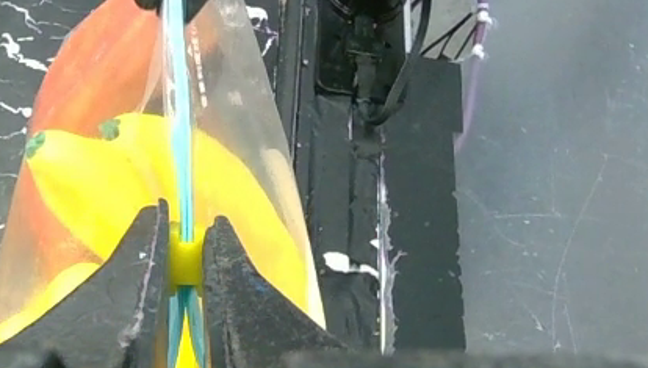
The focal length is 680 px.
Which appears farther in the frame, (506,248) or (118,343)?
(506,248)

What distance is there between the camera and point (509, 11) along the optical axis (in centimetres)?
60.3

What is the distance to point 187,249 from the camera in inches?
5.23

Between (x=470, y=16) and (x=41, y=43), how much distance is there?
34.7 cm

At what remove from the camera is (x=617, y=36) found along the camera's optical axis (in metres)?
0.621

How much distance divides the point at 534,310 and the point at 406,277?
0.089 m

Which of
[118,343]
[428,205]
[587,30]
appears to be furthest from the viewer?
[587,30]

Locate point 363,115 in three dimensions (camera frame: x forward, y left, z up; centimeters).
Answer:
(51.4, -2.7, 5.1)

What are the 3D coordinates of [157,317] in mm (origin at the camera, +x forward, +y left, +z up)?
(101, 25, -20)

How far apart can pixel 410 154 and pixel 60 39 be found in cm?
27.4

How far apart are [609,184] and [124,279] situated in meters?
0.512

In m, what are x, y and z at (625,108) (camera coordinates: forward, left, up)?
(0.588, -0.235, 0.061)

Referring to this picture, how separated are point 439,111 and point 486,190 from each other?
0.223 feet

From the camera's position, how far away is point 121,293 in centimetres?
9.4

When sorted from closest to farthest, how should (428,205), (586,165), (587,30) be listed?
(428,205) → (586,165) → (587,30)

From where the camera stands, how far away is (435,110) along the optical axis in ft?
1.760

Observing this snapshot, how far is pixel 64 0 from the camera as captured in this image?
1.618ft

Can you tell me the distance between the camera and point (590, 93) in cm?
58.7

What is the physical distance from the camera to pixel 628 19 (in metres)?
0.633

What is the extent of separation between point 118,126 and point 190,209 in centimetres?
4.0

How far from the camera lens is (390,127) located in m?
0.519

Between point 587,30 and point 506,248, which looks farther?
point 587,30
